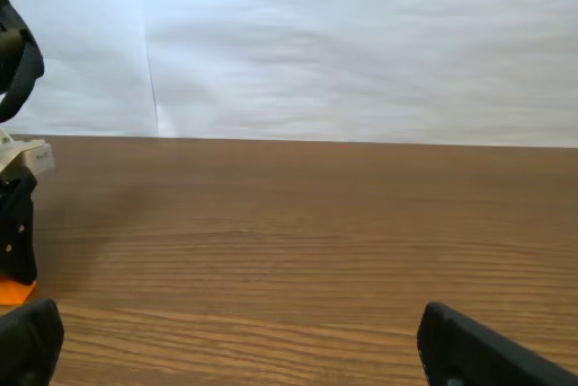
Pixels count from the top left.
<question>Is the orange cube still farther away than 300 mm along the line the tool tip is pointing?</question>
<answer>no</answer>
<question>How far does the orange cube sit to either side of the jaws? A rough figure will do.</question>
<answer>204 mm left</answer>
